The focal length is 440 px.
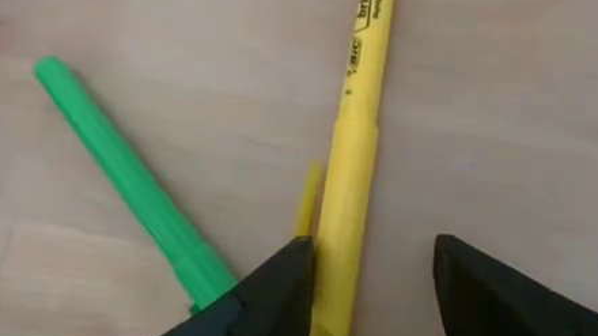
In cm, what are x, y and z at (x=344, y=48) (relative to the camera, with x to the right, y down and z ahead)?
(1.4, -3.6, 13.2)

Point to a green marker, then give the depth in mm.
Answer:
(135, 185), 117 mm

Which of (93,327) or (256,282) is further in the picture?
(93,327)

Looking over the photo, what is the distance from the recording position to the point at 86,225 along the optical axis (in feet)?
0.420

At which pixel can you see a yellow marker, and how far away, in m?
(349, 163), 0.110 m

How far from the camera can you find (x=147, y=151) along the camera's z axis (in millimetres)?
131

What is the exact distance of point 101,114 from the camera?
0.128 m

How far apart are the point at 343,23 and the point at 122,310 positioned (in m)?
0.104

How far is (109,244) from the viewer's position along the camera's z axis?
0.126 meters

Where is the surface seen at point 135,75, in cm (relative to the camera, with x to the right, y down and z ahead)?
(-4.9, -2.8, 13.5)

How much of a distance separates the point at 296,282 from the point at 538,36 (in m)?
0.104

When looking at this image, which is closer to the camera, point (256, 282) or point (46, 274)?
point (256, 282)

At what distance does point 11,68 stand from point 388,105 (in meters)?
0.114

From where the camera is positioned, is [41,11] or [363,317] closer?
[363,317]

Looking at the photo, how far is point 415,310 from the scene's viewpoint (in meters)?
0.113

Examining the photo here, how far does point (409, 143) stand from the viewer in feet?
0.409

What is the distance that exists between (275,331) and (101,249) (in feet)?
0.263

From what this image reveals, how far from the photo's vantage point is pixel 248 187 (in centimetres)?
12.7

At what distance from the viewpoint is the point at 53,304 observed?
4.91 inches
